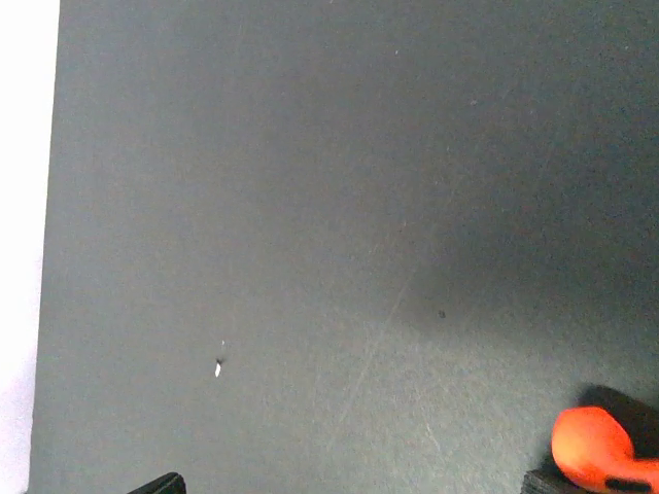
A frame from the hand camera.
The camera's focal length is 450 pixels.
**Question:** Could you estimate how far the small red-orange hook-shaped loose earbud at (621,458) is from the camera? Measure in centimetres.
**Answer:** Roughly 8.7 cm.

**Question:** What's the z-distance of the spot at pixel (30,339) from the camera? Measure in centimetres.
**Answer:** It's about 46.7 cm away.

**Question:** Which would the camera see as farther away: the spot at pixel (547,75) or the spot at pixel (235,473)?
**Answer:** It would be the spot at pixel (235,473).

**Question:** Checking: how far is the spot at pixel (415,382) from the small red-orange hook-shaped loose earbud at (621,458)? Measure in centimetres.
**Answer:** About 5.6 cm.

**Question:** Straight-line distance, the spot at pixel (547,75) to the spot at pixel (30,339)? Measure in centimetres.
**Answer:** Roughly 53.0 cm.

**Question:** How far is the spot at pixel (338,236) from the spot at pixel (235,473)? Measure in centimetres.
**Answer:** roughly 12.1 cm

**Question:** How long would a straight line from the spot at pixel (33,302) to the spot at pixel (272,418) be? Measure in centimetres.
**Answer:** It's about 39.8 cm.

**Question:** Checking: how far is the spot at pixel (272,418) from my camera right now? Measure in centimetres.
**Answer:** Looks like 17.8 cm.

